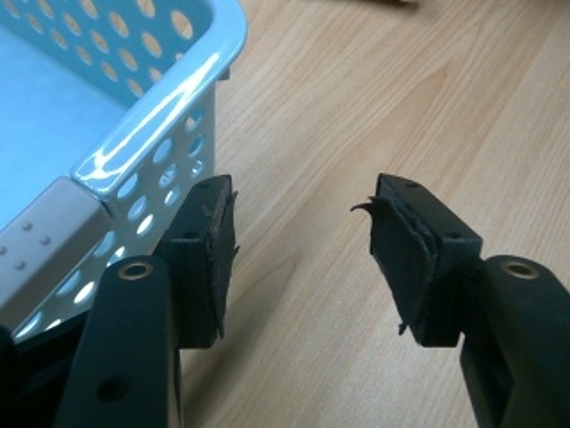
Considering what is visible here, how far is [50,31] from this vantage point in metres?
0.166

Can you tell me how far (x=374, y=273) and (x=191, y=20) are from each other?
11.7cm

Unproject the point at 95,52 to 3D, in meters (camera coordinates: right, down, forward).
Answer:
(-0.078, -0.067, 0.157)

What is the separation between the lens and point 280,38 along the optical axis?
215 millimetres

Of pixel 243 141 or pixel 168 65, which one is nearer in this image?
pixel 168 65

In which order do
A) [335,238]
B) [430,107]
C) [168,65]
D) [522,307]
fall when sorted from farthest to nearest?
1. [430,107]
2. [335,238]
3. [168,65]
4. [522,307]

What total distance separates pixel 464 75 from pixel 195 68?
7.12 inches

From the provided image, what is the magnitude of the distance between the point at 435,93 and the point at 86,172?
189mm

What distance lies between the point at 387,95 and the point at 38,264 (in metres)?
0.183

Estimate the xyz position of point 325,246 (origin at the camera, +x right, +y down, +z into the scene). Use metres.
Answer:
(0.017, 0.014, 0.166)

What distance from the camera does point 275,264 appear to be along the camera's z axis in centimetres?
16.0

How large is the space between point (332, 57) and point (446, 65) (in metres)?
0.066

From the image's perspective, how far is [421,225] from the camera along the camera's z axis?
0.084m

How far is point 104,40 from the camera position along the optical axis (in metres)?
0.147

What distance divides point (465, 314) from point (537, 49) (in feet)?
0.750

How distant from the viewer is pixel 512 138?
0.204m

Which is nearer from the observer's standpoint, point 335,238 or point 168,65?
point 168,65

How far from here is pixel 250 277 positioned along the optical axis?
0.157m

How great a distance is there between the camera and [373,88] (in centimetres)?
20.7

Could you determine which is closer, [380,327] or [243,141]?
[380,327]

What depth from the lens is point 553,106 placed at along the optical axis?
0.712 feet

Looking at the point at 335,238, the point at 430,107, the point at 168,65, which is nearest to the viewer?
the point at 168,65

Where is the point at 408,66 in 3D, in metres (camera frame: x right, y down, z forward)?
(0.069, -0.082, 0.217)
